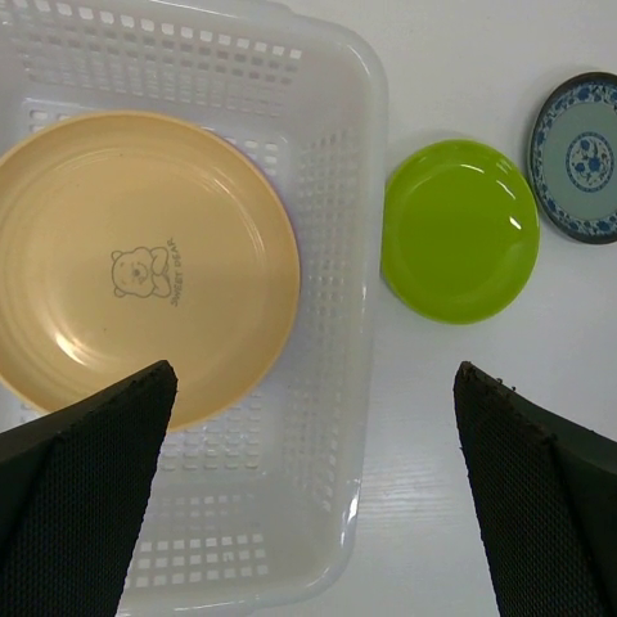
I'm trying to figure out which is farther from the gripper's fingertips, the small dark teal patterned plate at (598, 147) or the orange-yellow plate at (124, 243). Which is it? the small dark teal patterned plate
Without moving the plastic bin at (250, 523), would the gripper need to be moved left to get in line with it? yes
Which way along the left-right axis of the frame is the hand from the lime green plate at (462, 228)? left
